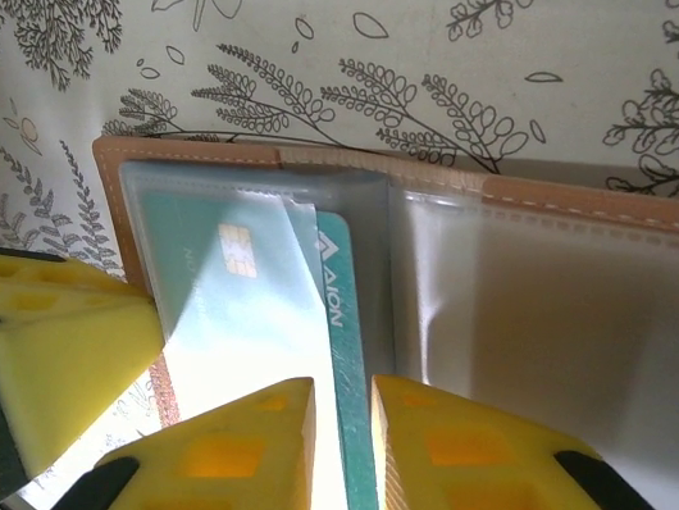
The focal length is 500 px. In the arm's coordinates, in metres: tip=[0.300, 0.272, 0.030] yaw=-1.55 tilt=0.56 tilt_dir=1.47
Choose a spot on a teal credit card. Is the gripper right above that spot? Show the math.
Teal credit card: pixel (336, 287)
Going straight down, the gripper lands at: (353, 389)
Offset right in the picture ≈ -0.003 m
Offset up in the picture ≈ 0.022 m
Picture right, in the arm's axes = (cos(yaw), sin(yaw)) = (cos(-1.55), sin(-1.55)) = (0.021, -1.000)
Picture up, in the arm's axes = (-sin(yaw), cos(yaw)) = (1.000, 0.021)
Move = offset right * picture right + offset up * picture up = -0.003 * (0.021, -1.000) + 0.022 * (1.000, 0.021) = (0.022, 0.003) m
New position = tip + move = (0.300, 0.272) + (0.022, 0.003) = (0.322, 0.275) m
Length of the move = sqrt(0.022^2 + 0.003^2) = 0.022 m
Lined up (within 0.02 m)? 0.022 >= 0.02, so no
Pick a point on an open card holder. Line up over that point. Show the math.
Open card holder: pixel (564, 209)
Going straight down, the gripper lands at: (353, 389)
Offset right in the picture ≈ 0.031 m
Offset up in the picture ≈ 0.039 m
Picture right, in the arm's axes = (cos(yaw), sin(yaw)) = (cos(-1.55), sin(-1.55)) = (0.021, -1.000)
Picture up, in the arm's axes = (-sin(yaw), cos(yaw)) = (1.000, 0.021)
Move = offset right * picture right + offset up * picture up = 0.031 * (0.021, -1.000) + 0.039 * (1.000, 0.021) = (0.040, -0.030) m
New position = tip + move = (0.300, 0.272) + (0.040, -0.030) = (0.340, 0.242) m
Length of the move = sqrt(0.040^2 + (-0.030)^2) = 0.050 m
Lined up before moving (within 0.02 m)? 0.050 >= 0.02, so no
